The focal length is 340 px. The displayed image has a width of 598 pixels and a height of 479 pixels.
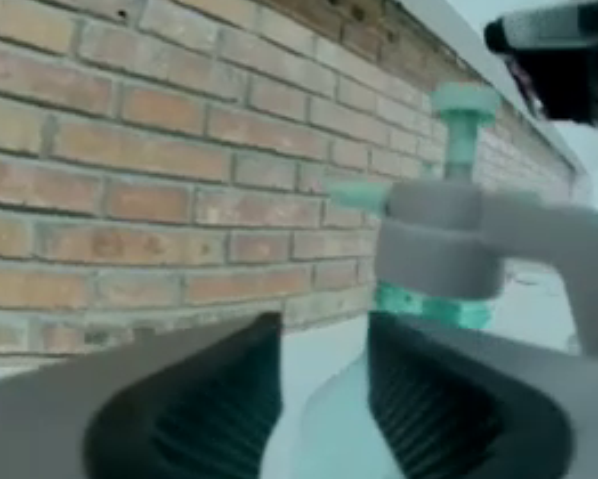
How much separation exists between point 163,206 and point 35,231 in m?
0.156

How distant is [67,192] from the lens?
0.361m

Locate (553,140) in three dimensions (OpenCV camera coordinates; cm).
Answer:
(142.5, -48.5, 158.3)

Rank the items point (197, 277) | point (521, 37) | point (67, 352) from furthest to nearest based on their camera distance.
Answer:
1. point (197, 277)
2. point (67, 352)
3. point (521, 37)

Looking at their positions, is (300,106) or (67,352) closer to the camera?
(67,352)

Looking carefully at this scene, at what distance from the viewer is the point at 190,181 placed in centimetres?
45.5

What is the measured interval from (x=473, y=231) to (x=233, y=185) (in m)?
0.402

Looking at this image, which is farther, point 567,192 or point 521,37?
point 567,192

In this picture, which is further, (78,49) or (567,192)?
(567,192)

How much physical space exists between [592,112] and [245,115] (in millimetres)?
430

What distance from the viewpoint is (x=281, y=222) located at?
56.7cm

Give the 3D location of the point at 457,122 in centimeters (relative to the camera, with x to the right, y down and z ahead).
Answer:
(8.0, -5.7, 15.6)

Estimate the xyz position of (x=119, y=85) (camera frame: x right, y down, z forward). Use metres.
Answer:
(-0.222, -0.175, 0.366)

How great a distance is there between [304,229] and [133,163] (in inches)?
11.90

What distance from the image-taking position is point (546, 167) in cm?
175.3

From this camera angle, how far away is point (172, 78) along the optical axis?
1.324ft

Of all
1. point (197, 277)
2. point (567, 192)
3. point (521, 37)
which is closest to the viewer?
point (521, 37)

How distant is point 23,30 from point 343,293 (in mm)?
659

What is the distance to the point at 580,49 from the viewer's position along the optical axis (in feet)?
0.520

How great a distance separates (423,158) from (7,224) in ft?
2.686

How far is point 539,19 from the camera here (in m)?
0.162

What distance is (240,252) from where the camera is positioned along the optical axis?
0.528 meters

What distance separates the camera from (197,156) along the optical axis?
452 millimetres
